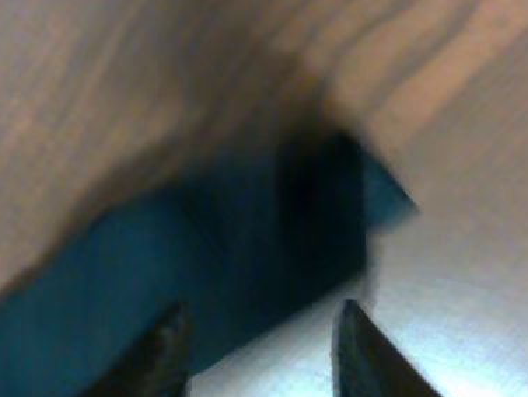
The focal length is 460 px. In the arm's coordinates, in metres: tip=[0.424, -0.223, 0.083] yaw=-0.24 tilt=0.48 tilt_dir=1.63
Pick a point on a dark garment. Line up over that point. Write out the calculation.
Dark garment: at (237, 243)
Where the gripper would land: (297, 262)
Offset right in the image ≈ -0.025 m
Offset up in the image ≈ 0.007 m
Image right, in the arm's axes = (cos(yaw), sin(yaw)) = (cos(-0.24), sin(-0.24)) = (0.971, -0.238)
Image up, in the arm's axes = (-sin(yaw), cos(yaw)) = (0.238, 0.971)
Move = offset right × image right + offset up × image up = -0.025 × (0.971, -0.238) + 0.007 × (0.238, 0.971) = (-0.023, 0.013) m
New position = tip + move = (0.424, -0.223) + (-0.023, 0.013) = (0.401, -0.210) m
Distance to move = √((-0.023)² + 0.013²) = 0.026 m
Lined up to begin with (within 0.02 m)? 0.026 ≥ 0.02, so no
